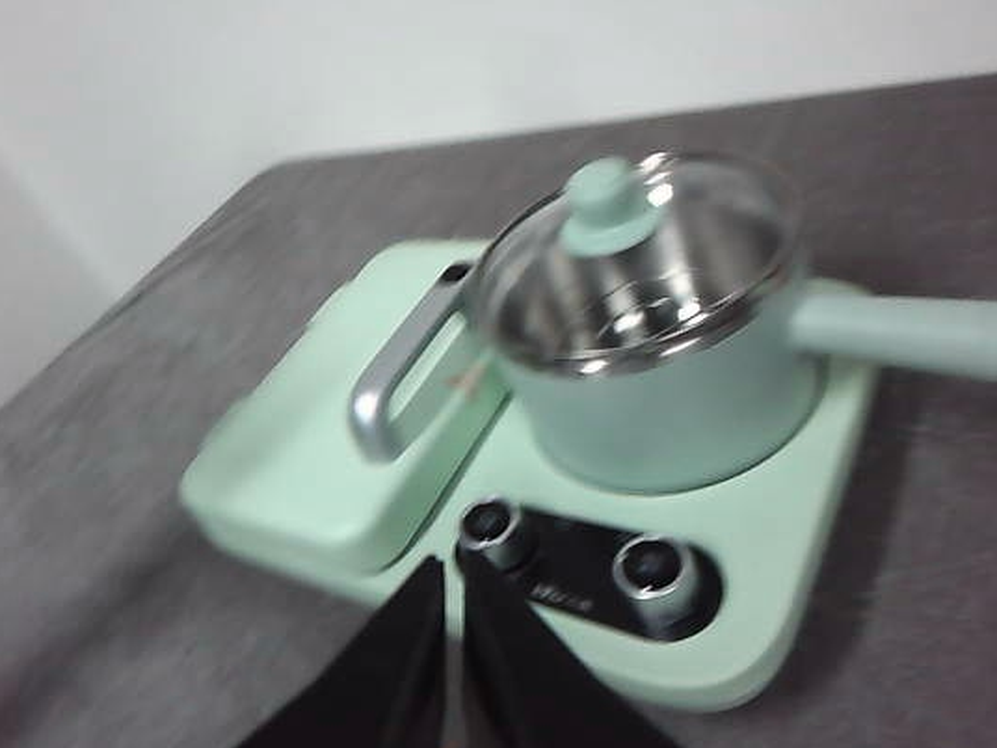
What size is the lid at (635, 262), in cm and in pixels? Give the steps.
Physical size ≈ 15.6 cm
Edges: (473, 279), (795, 246)
Size in the image = √((795 - 473)² + (279 - 246)²) = 324 px
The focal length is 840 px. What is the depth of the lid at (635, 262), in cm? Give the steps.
Depth = focal length · physical size / size in the image = 840 · 15.6 / 324 = 40.4 cm
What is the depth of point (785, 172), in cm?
65.1
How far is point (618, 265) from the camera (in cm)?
42.9
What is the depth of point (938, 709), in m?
0.339
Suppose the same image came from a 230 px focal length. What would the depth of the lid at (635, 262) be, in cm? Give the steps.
Depth = focal length · physical size / size in the image = 230 · 15.6 / 324 = 11.1 cm
